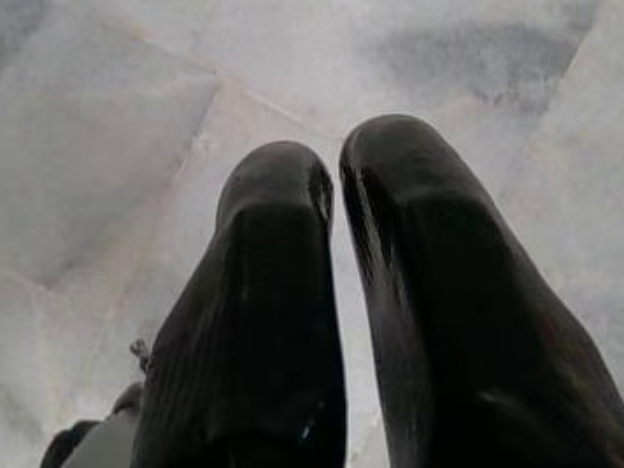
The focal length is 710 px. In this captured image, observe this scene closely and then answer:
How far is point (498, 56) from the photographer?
65.2cm

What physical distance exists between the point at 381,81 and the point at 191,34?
0.18 meters

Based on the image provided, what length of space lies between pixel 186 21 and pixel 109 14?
72 millimetres

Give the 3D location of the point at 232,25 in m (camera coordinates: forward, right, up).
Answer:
(0.631, -0.073, 0.192)

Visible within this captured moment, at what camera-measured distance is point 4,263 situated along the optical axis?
24.35 inches

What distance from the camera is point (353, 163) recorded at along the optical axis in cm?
8.8

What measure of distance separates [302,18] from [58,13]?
0.23 m

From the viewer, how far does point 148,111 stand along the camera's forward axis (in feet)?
2.05

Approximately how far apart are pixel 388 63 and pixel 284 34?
9.9cm

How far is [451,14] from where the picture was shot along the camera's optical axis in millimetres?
647

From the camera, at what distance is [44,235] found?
24.45 inches

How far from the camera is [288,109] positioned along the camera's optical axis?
25.08 inches

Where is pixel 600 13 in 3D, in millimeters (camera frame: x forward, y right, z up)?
(661, 267, 206)

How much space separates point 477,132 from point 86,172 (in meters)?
0.36

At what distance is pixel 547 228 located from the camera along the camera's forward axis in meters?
0.66

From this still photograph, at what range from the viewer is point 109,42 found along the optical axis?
0.62 m

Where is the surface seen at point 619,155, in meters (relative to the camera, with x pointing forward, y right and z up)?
(0.666, 0.281, 0.074)

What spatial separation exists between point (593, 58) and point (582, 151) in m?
0.09
